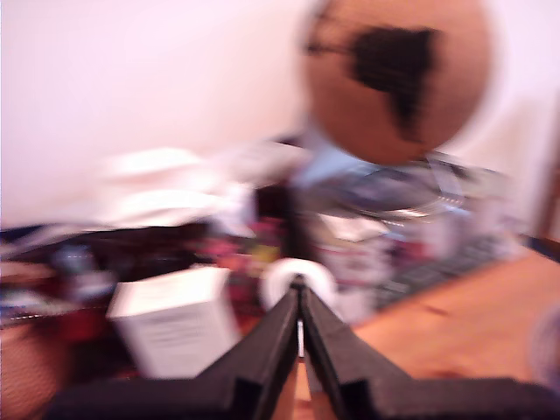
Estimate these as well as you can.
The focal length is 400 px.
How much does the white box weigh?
Can't tell from the photo.
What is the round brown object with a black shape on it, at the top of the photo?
It is a globe that looks like cork, with a continent marked in black.
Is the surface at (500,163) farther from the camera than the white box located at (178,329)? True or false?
true
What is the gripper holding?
Nothing that can be seen.
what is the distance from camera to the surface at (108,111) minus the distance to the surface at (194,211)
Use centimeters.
7 cm
